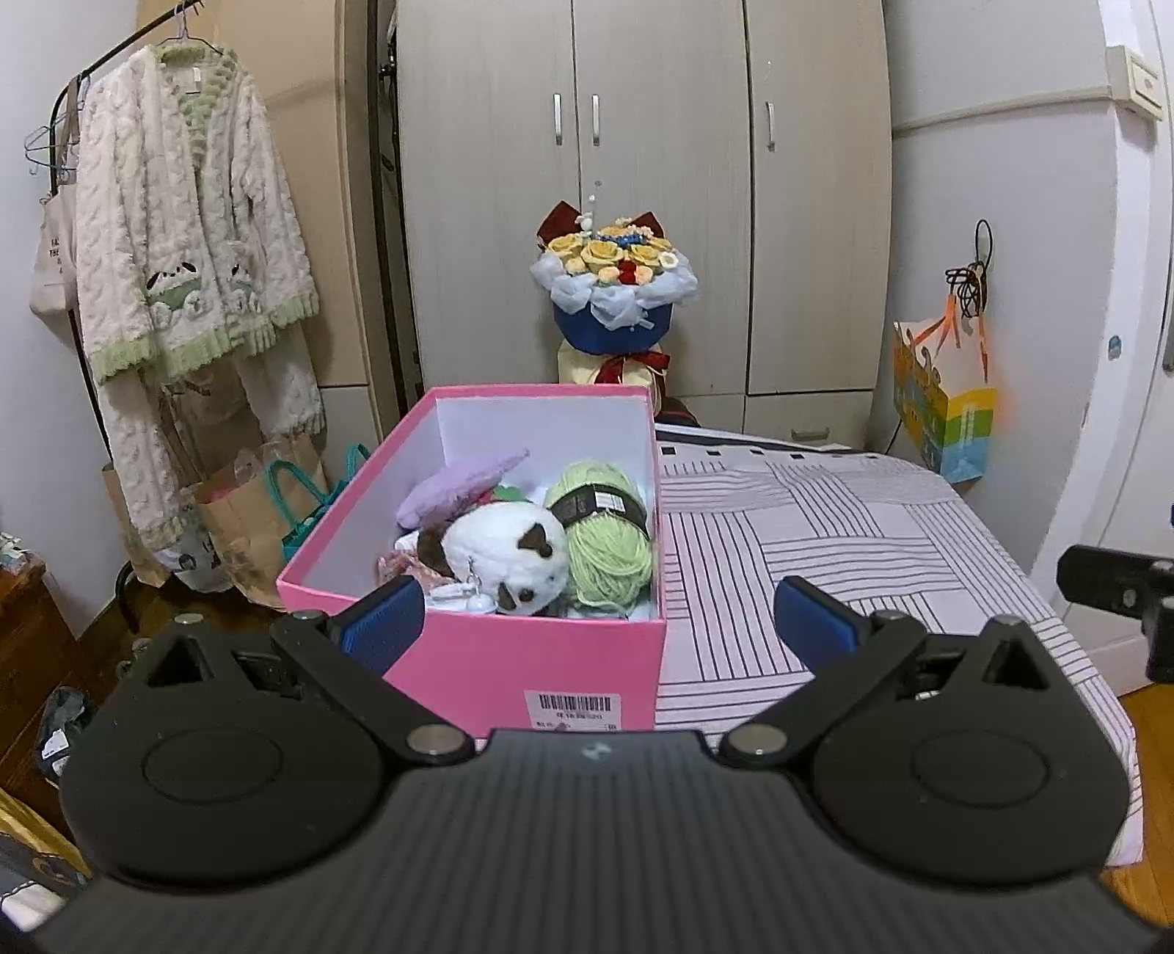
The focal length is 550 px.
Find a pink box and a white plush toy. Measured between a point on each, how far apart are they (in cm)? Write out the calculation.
Pink box: at (486, 674), depth ~ 25.7 cm
White plush toy: at (511, 541), depth ~ 32.8 cm
Difference in the image plane ~ 5.8 cm
Depth difference = 32.8 - 25.7 = 7.1 cm
Distance = sqrt(difference in the image plane**2 + depth difference**2) = sqrt(5.8**2 + 7.1**2) = 9.2 cm
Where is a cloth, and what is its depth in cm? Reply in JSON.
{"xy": [878, 531], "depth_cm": 46.5}
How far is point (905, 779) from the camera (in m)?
0.05
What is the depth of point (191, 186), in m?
0.70
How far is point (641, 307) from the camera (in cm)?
83.1
